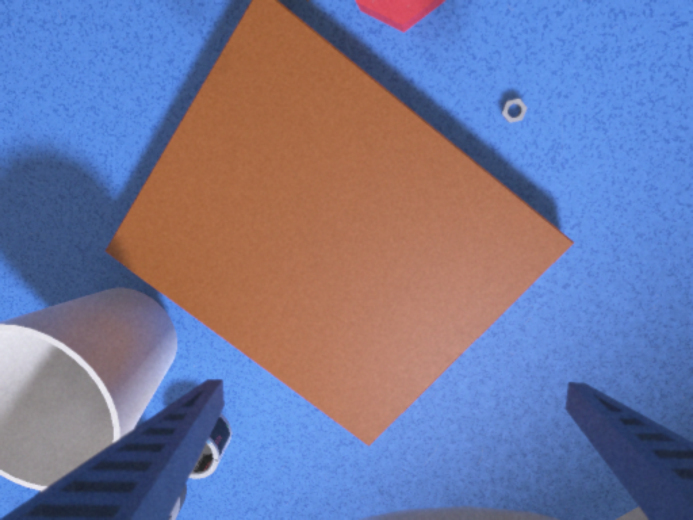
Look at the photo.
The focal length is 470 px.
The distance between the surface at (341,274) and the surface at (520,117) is 4.4in.
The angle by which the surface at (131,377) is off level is 80°.
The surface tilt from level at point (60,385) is 80°.
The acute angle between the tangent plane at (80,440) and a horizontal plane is 80°.
